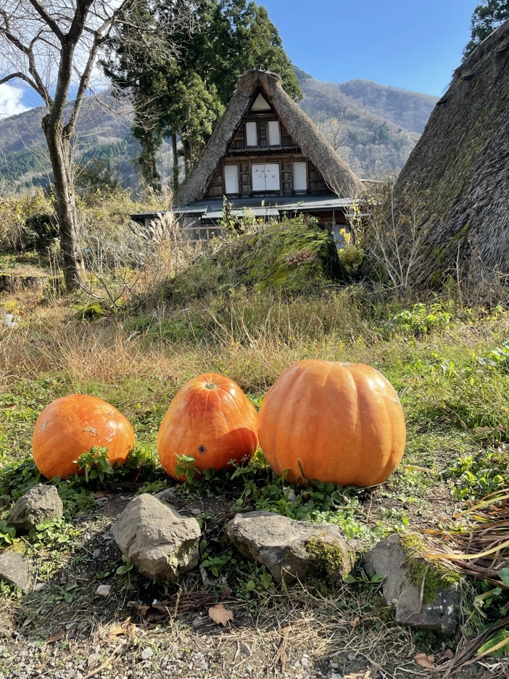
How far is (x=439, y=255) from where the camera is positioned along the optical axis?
7.49m

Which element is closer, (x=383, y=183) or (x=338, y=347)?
(x=338, y=347)

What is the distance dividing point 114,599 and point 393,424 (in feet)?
5.19

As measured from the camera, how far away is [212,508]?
2.54m

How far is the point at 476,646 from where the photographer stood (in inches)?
63.9

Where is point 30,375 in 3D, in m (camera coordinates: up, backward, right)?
(-0.39, -5.26, -2.44)

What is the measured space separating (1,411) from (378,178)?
10.5 m

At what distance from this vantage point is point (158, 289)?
8756mm

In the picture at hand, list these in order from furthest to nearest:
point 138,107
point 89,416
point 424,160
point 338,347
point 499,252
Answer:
point 138,107 > point 424,160 > point 499,252 > point 338,347 > point 89,416

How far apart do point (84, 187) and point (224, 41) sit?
13.3 meters

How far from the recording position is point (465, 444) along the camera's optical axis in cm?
307

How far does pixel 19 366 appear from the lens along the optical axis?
17.5 ft

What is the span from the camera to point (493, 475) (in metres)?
2.59

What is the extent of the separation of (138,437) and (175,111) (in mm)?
29130

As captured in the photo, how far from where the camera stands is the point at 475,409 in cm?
327

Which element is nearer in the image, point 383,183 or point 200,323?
point 200,323

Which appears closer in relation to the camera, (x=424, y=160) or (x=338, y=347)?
(x=338, y=347)

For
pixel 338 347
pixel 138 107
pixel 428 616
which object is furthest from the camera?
pixel 138 107

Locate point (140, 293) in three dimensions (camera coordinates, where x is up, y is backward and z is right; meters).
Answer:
(0.85, -8.95, -2.11)

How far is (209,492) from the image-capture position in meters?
2.72

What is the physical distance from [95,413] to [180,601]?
145 centimetres

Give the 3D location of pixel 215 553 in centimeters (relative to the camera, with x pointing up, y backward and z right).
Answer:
(-99, -221, -18)

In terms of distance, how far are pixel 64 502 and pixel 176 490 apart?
0.62 metres
